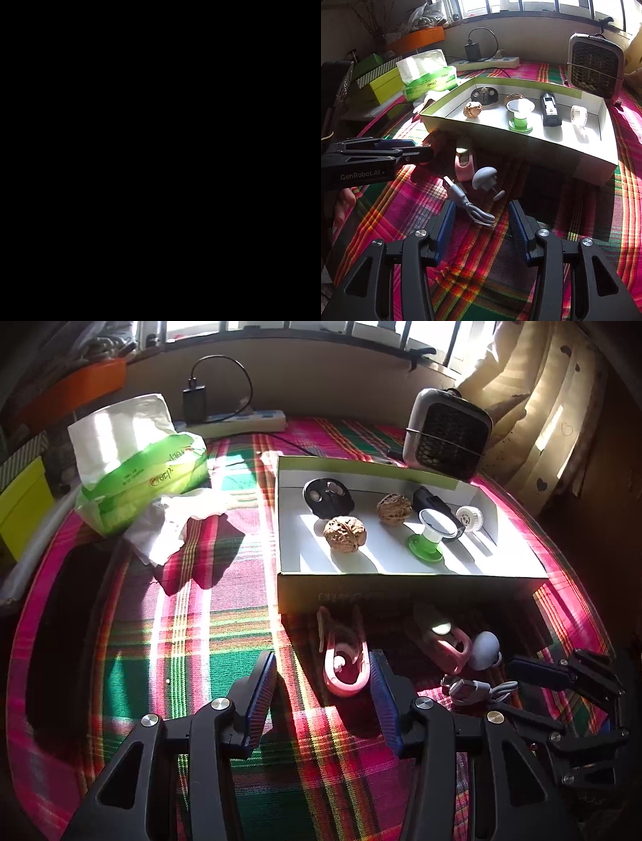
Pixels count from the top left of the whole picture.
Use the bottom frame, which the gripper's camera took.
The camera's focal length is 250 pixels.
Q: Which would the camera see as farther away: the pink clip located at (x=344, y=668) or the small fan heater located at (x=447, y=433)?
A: small fan heater
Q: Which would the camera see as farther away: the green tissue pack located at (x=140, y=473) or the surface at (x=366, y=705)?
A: green tissue pack located at (x=140, y=473)
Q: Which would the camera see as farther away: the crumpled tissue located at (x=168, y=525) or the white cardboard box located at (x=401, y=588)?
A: crumpled tissue
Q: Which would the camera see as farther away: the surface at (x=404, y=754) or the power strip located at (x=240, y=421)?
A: power strip located at (x=240, y=421)
